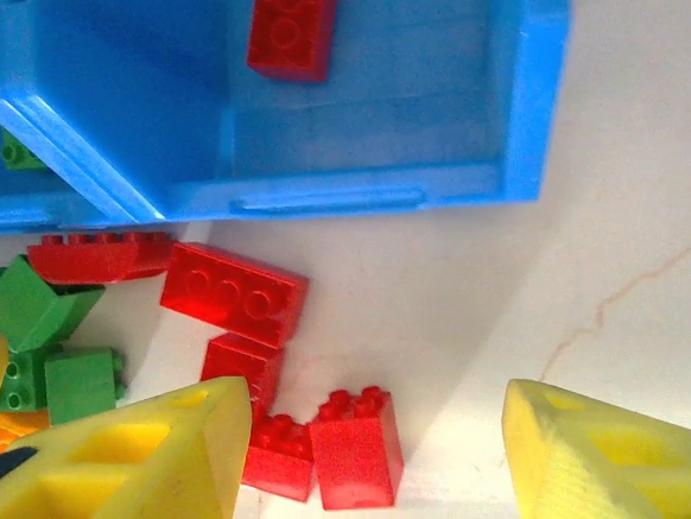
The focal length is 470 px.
Which side of the green brick at column 37, row 314 are the jaws on in the picture, left or right? Answer: right
Looking at the picture, are the fingertips to the right or to the left of the green lego at column 24, row 387? Answer: right
